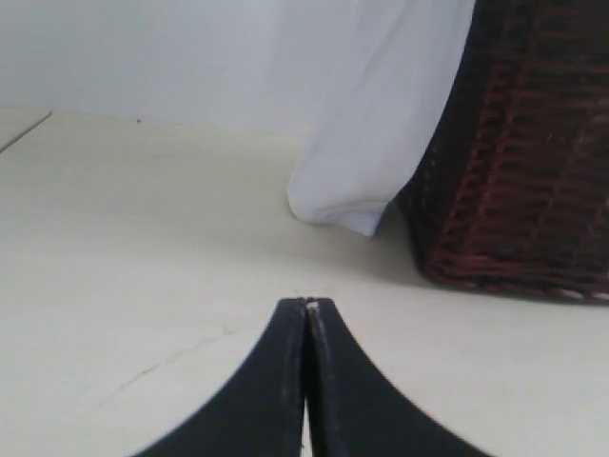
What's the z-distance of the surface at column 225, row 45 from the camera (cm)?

Approximately 62.6 cm

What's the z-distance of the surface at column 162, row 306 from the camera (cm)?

Approximately 38.2 cm

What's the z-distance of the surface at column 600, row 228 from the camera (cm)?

Approximately 38.6 cm

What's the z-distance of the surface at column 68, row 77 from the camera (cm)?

Approximately 65.2 cm

